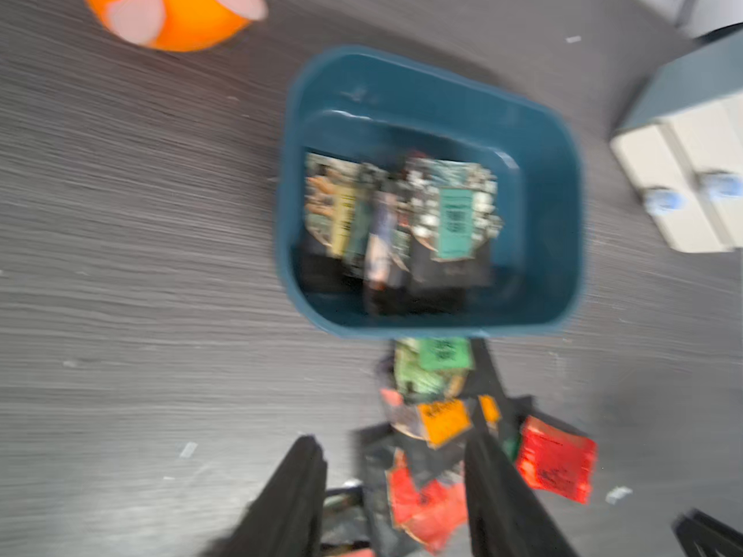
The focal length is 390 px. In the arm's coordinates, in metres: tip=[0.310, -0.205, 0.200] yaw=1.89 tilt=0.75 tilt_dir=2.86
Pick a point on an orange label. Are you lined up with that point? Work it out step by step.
Orange label: at (445, 419)
Spot straight below the gripper: (254, 357)
Error right in the picture ≈ 0.139 m
Error up in the picture ≈ -0.050 m
Picture right, in the arm's axes = (cos(yaw), sin(yaw)) = (cos(1.89), sin(1.89)) = (-0.314, 0.949)
Picture up, in the arm's axes = (-sin(yaw), cos(yaw)) = (-0.949, -0.314)
Move = error right × picture right + error up × picture up = 0.139 × (-0.314, 0.949) + (-0.050) × (-0.949, -0.314) = (0.004, 0.148) m
New position = tip + move = (0.310, -0.205) + (0.004, 0.148) = (0.314, -0.057) m
Distance to move = √(0.004² + 0.148²) = 0.148 m
Lined up (within 0.02 m)? 0.148 ≥ 0.02, so no
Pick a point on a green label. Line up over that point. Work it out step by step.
Green label: at (456, 200)
Spot straight below the gripper: (254, 357)
Error right in the picture ≈ 0.133 m
Error up in the picture ≈ 0.103 m
Picture right, in the arm's axes = (cos(yaw), sin(yaw)) = (cos(1.89), sin(1.89)) = (-0.314, 0.949)
Picture up, in the arm's axes = (-sin(yaw), cos(yaw)) = (-0.949, -0.314)
Move = error right × picture right + error up × picture up = 0.133 × (-0.314, 0.949) + 0.103 × (-0.949, -0.314) = (-0.140, 0.094) m
New position = tip + move = (0.310, -0.205) + (-0.140, 0.094) = (0.170, -0.111) m
Distance to move = √((-0.140)² + 0.094²) = 0.169 m
Already lined up (within 0.02 m)? 0.169 ≥ 0.02, so no
